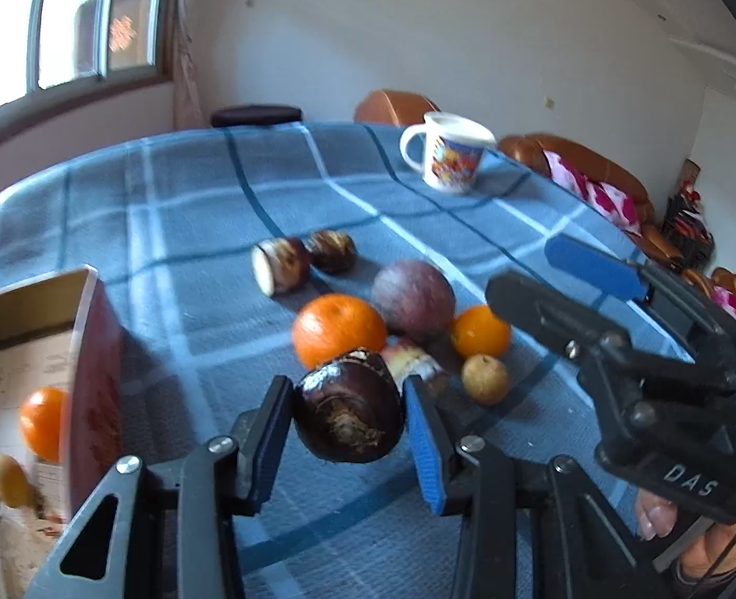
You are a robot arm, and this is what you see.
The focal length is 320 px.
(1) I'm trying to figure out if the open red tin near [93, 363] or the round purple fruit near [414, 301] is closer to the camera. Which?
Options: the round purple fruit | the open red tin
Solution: the open red tin
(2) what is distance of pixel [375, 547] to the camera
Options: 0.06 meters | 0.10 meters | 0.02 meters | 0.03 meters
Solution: 0.10 meters
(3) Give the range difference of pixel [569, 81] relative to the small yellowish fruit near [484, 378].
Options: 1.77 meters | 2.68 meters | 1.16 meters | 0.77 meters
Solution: 1.77 meters
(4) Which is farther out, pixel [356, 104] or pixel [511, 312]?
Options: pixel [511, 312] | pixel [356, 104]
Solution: pixel [356, 104]
